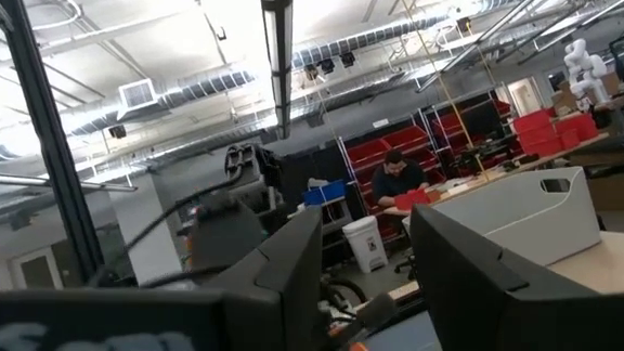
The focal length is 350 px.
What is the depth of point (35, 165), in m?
3.750
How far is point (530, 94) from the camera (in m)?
4.637
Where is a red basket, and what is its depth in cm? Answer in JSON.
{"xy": [582, 124], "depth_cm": 256.0}
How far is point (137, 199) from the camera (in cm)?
462.0
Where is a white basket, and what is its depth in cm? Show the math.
Location: (363, 235)
Edges: (357, 220), (378, 266)
Size in the image = √((378 - 357)² + (266 - 220)²) = 51 px
Actual size ≈ 54.6 cm
Depth = focal length · actual size / size in the image = 350 · 54.6 / 51 = 374.7 cm
